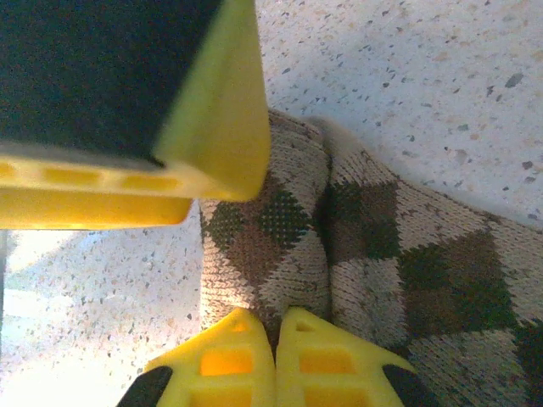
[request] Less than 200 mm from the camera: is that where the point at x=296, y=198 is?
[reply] yes
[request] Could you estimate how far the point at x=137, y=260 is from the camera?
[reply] 174 mm
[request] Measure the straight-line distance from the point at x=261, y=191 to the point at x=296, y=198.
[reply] 10 mm
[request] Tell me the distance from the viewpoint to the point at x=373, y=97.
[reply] 129 mm
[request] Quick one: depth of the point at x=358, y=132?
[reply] 127 mm
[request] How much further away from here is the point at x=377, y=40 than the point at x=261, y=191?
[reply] 45 mm
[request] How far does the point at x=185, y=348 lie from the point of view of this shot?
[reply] 70 mm
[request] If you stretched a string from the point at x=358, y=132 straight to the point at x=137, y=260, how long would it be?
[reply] 128 mm
